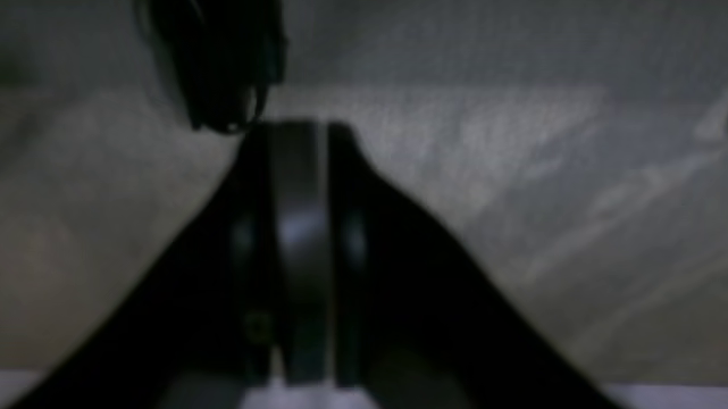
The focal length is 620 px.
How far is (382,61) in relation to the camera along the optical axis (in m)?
0.63

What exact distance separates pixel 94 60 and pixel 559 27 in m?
0.46

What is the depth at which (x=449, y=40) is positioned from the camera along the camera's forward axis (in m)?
0.62

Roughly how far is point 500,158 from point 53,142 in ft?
1.68

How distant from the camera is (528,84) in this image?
2.181 feet

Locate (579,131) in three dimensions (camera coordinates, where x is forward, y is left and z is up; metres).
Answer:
(0.716, -0.239, 0.081)

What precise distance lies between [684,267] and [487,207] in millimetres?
327

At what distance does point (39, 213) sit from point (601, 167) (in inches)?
27.19

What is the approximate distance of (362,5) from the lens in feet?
1.92

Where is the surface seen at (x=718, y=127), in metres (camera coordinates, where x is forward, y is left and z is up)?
(0.727, -0.394, 0.085)

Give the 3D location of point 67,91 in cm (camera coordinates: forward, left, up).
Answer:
(64.0, 31.5, 11.9)

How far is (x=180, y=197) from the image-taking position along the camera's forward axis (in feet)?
2.49

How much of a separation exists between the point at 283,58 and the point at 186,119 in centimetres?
14.5

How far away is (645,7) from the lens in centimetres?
61.4

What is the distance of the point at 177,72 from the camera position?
58.5 cm

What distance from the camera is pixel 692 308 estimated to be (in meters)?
0.98

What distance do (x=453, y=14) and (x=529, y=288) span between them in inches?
18.07

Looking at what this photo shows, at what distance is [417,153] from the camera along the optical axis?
71.7 cm
